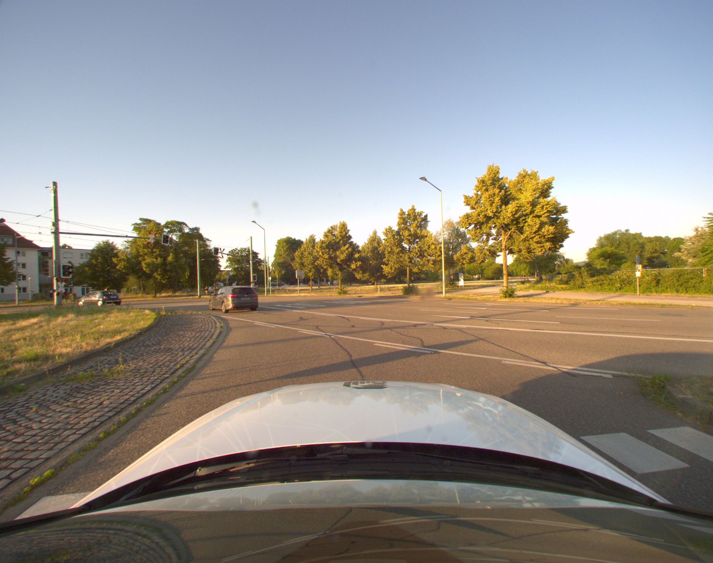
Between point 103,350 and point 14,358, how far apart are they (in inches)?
46.9

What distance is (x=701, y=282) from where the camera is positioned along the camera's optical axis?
1933 cm

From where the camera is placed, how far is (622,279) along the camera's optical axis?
2275cm

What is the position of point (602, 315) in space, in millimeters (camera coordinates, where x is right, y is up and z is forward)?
(10048, -1446, 11125)

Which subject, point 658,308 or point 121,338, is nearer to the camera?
point 121,338

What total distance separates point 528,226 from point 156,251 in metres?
45.7

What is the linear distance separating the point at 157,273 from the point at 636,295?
2097 inches

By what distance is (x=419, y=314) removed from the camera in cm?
1211

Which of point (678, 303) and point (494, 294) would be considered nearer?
point (678, 303)

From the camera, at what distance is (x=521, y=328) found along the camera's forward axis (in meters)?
8.34

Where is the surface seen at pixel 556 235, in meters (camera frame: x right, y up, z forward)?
(14.09, 3.15, 19.27)

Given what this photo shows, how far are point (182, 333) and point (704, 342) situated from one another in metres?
13.1

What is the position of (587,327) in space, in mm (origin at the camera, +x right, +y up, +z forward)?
(6939, -1453, 8206)

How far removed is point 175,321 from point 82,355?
5874mm

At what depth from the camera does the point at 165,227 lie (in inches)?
1767

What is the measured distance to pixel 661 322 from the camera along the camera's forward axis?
894 centimetres

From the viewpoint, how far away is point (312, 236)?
47.0 meters

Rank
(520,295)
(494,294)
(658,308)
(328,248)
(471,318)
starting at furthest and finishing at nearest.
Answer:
(328,248) → (494,294) → (520,295) → (658,308) → (471,318)

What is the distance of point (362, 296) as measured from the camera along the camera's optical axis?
29843mm

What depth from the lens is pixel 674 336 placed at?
22.3 ft

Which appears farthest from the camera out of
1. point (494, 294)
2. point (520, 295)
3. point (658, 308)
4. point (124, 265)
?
point (124, 265)

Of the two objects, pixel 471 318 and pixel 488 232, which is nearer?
pixel 471 318

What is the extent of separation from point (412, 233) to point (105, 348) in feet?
80.2
